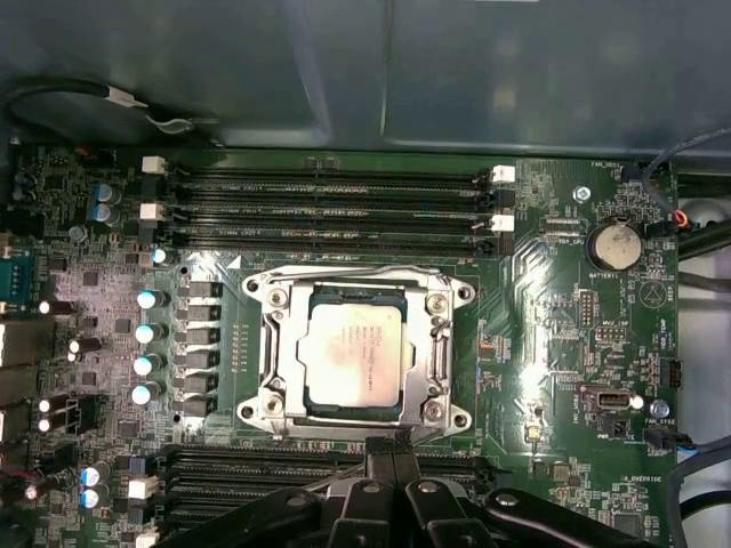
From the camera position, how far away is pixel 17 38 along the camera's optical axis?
0.130m

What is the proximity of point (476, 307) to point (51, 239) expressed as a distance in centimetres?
19.5

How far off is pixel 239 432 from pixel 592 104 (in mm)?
191

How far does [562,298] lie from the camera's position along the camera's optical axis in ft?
0.659

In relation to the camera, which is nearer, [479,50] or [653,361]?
[479,50]

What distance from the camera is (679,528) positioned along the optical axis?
0.620ft

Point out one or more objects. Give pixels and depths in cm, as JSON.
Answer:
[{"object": "cpu cover", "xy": [424, 357], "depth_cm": 19.3}]

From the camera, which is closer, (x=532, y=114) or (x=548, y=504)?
(x=548, y=504)

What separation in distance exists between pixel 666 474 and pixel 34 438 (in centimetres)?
28.0

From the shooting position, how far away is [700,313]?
0.704ft

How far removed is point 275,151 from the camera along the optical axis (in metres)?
0.205

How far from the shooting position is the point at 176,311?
0.663 ft

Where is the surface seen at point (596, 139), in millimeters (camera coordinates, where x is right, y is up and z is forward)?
(97, 58, 187)

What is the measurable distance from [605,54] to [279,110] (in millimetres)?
111

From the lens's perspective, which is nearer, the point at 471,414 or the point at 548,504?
the point at 548,504

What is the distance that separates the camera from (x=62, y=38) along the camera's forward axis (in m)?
0.130

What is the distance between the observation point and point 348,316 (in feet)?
0.635

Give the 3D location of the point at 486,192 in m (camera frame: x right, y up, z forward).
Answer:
(0.053, 0.037, 0.196)
